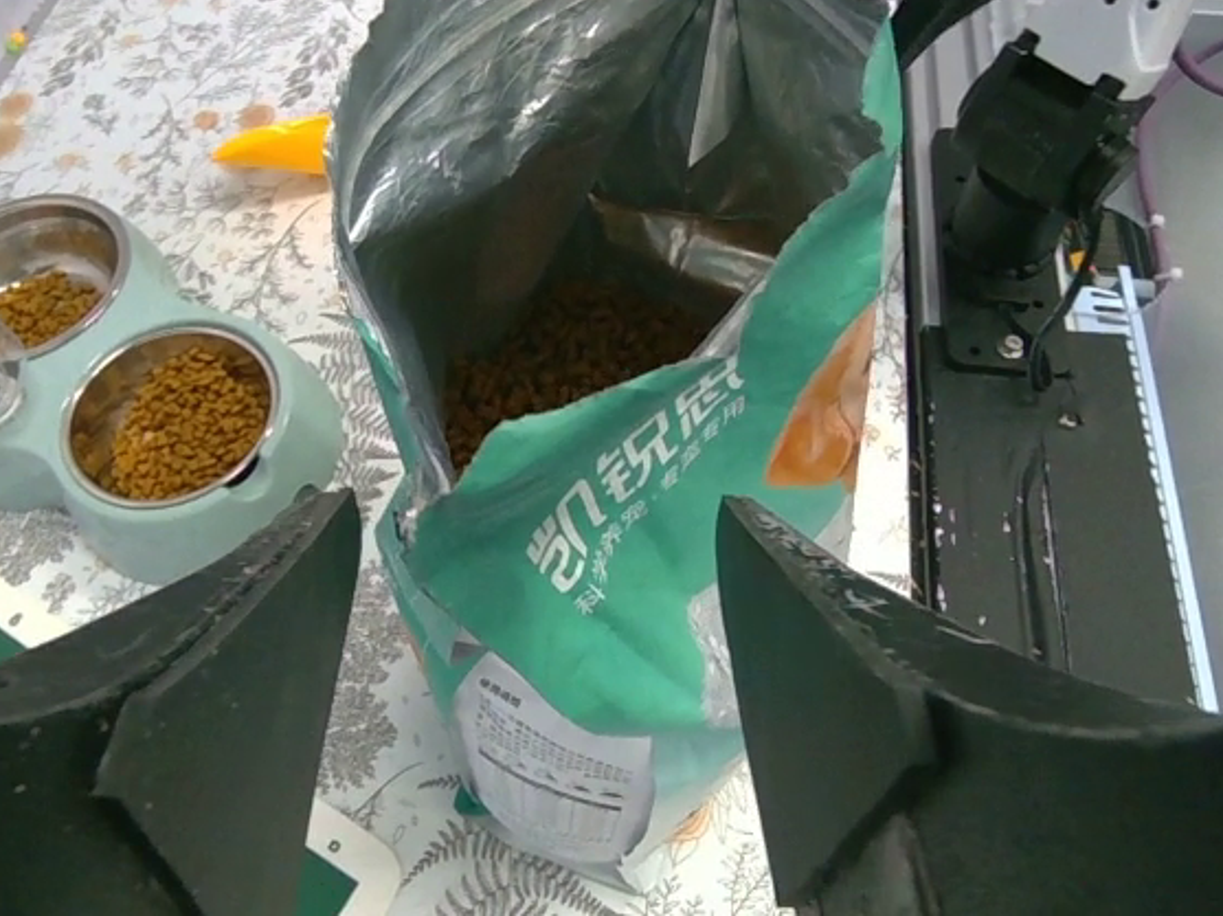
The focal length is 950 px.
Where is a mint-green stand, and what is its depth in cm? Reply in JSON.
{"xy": [156, 543], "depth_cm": 49.9}
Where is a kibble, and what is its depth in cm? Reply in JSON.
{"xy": [189, 431], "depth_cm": 54.0}
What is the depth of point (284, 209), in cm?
66.7
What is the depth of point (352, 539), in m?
0.15
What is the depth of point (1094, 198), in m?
0.49
